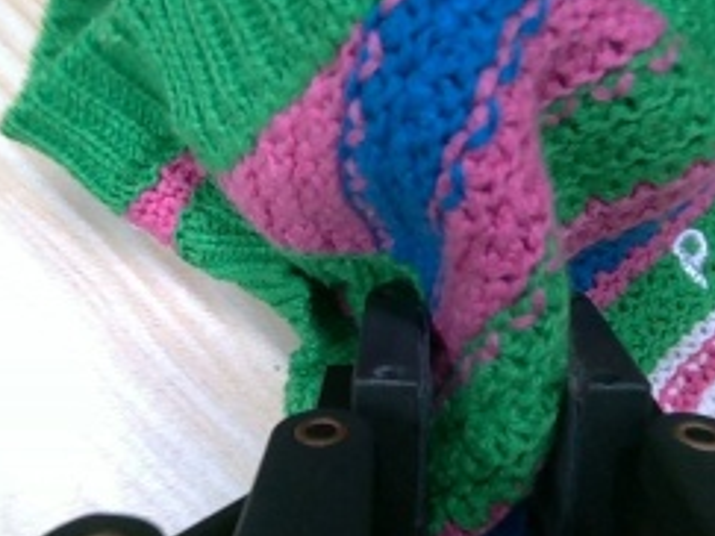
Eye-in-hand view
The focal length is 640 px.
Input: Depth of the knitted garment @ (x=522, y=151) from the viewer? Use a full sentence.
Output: Along the camera's viewing axis, the knitted garment @ (x=522, y=151) is 6.7 cm out.
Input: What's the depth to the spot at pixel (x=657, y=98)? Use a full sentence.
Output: The spot at pixel (x=657, y=98) lies at roughly 7.0 cm from the camera.
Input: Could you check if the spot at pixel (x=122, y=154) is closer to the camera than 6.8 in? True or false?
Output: true
